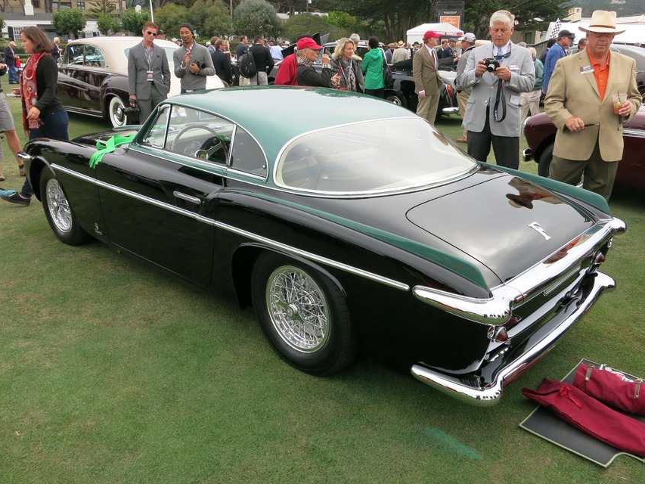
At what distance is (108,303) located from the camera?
405 centimetres

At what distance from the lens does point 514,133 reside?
5100mm

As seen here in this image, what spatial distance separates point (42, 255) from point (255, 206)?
274cm

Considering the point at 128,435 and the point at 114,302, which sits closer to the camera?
the point at 128,435

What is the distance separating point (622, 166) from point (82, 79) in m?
9.60

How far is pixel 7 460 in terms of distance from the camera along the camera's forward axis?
2579 millimetres

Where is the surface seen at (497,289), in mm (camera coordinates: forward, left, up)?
(2436, -752, -203)

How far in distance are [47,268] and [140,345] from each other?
165 cm

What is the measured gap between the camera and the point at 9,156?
28.4ft

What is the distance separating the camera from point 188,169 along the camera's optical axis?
3677mm

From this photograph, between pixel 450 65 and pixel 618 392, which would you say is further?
pixel 450 65

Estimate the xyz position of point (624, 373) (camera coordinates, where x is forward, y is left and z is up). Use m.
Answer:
(3.14, -1.68, -0.73)

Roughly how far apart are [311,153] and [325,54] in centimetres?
692

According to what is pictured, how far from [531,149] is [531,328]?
177 inches

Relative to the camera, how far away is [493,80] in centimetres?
504

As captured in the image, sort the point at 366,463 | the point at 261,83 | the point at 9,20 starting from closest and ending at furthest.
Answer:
the point at 366,463
the point at 261,83
the point at 9,20

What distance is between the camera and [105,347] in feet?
11.4

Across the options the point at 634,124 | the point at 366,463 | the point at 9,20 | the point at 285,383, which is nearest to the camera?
the point at 366,463

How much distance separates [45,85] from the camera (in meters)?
5.90

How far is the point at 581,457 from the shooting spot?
8.38 feet

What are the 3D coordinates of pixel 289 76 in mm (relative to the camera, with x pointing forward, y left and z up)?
(7725, 441, 2255)

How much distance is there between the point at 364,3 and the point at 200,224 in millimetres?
52545

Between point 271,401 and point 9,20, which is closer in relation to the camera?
point 271,401
